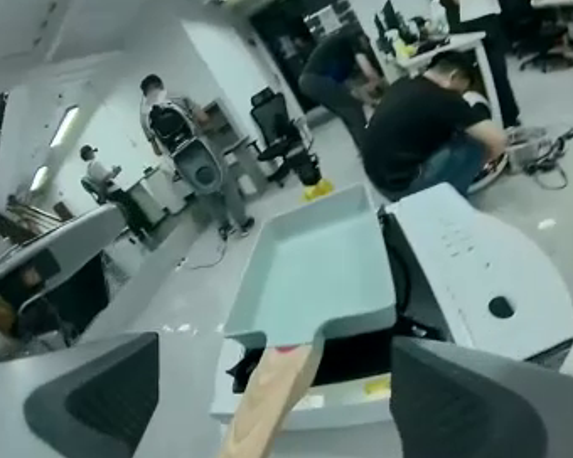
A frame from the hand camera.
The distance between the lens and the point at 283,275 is 0.289 metres.
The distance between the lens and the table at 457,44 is 1.169 metres.
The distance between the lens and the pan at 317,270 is 0.269 metres.
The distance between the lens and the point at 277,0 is 3.606 metres.
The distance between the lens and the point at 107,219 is 0.150 metres.
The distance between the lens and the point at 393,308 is 0.162 metres.
